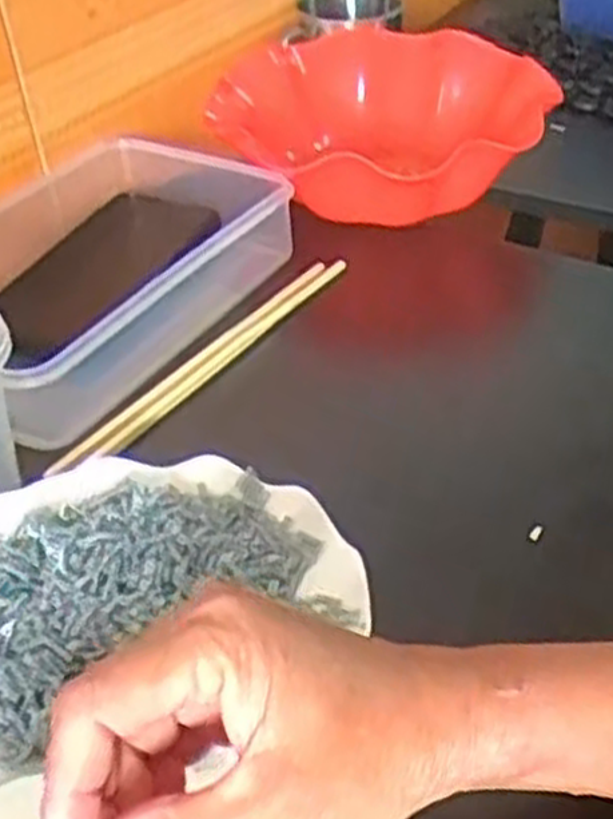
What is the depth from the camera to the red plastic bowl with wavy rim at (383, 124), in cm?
72.9
